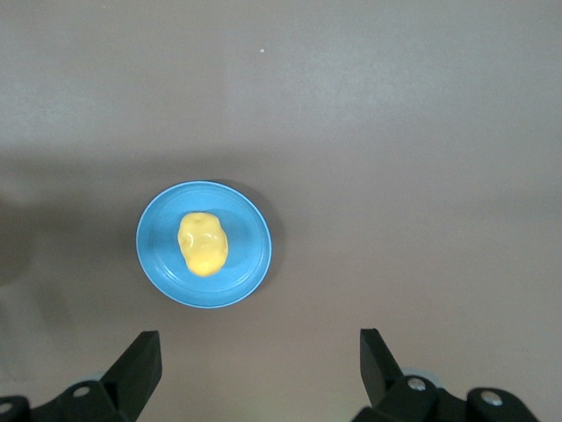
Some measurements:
### From the fingertips, how far forward (along the gripper axis) is the potato at (204,243) in cm? Number only.
30.2

### How far across, left or right, is the potato at (204,243) from the jaws in cm?
9.4 to the left

